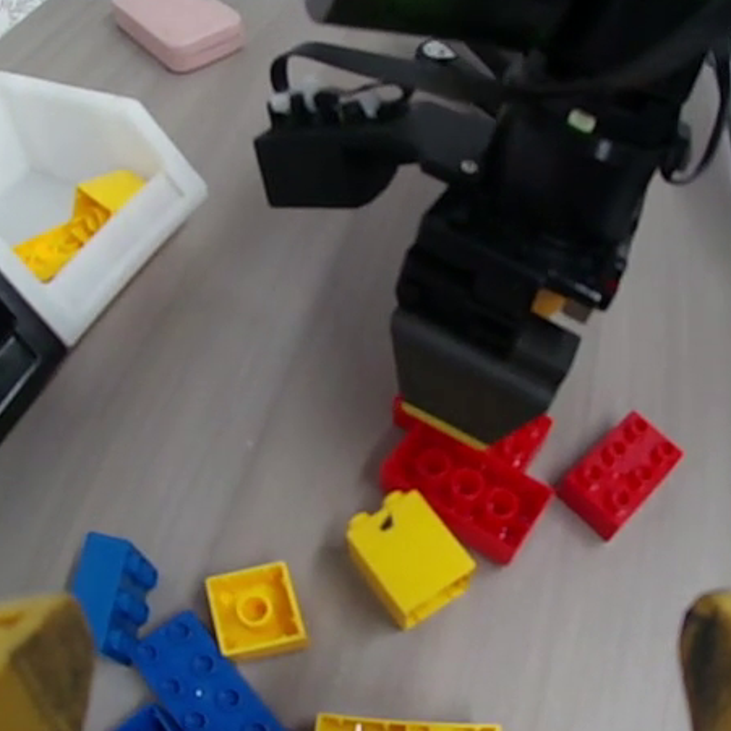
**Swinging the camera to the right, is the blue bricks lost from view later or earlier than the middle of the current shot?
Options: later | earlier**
earlier

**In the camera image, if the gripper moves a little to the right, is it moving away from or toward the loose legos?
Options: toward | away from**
away from

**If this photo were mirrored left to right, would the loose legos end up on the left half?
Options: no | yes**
no

